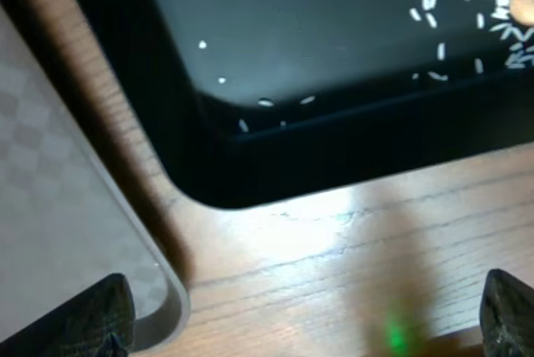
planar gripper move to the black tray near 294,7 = Left by 0.002 m, up by 0.047 m.
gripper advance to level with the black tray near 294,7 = 0.113 m.
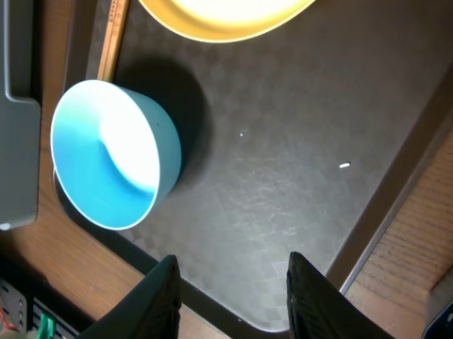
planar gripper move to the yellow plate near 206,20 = Left by 0.017 m, up by 0.077 m.
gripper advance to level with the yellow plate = 0.176 m.
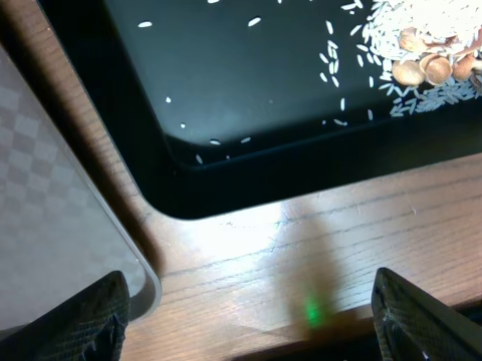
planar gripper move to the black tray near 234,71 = Left by 0.006 m, up by 0.051 m.
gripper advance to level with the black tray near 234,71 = 0.113 m.
